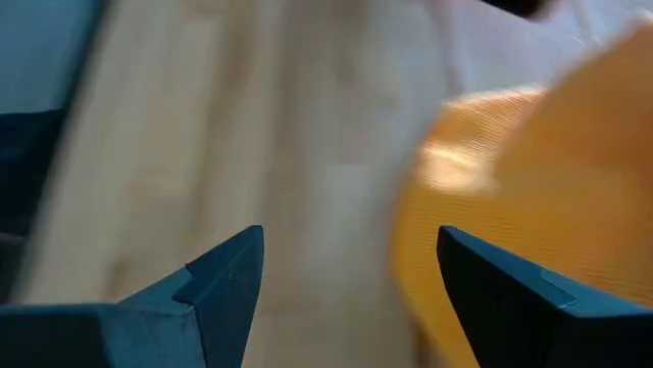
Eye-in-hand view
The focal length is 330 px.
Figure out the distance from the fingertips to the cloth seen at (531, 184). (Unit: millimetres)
About 127 millimeters
